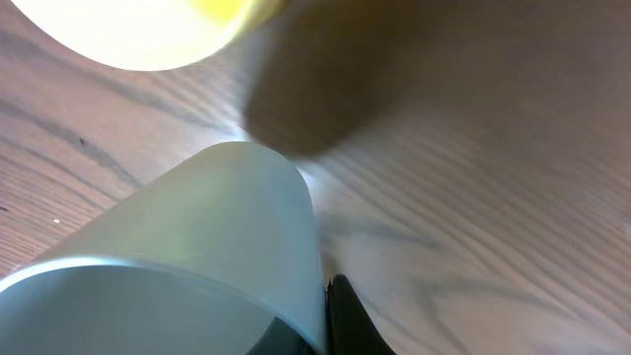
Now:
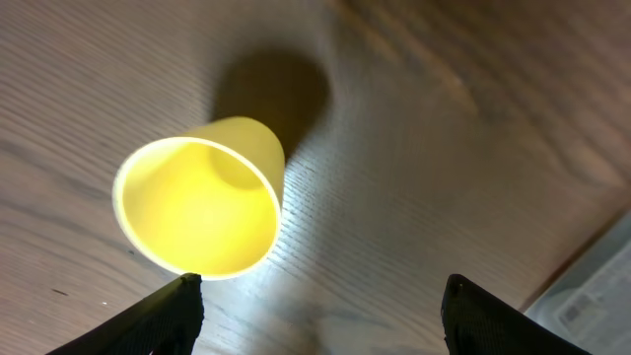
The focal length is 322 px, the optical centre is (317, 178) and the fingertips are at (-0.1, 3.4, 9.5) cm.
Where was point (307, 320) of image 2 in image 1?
[322, 239]
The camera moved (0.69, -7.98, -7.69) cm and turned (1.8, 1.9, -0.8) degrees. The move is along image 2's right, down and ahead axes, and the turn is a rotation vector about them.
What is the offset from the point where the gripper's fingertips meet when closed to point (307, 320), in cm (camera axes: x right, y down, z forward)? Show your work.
Match in image 1: (322, 239)
Lens distortion: small
Corrected for the turn = (322, 239) rotated by (-1.8, -1.9, 0.8) degrees = (310, 250)
Shift in y = 250 - 320 = -70 px
Pixels from centre = 250 - 178 = 72 px
Depth = (focal length · move down - pixels from centre · move ahead) / shift = (322 · (-7.98) - 72 · (-7.69)) / (-70) = (-2569.56 - (-553.68)) / (-70) = -2015.88 / (-70) = 28.8 cm
Right of the camera ≈ -1.0 cm
Down from the camera ≈ 12.9 cm
Offset = (right, down, depth) - fingertips = (-1.0, 12.9, 28.8) - (-0.1, 3.4, 9.5) = (-0.9, 9.5, 19.3) cm
Between the fingers? no
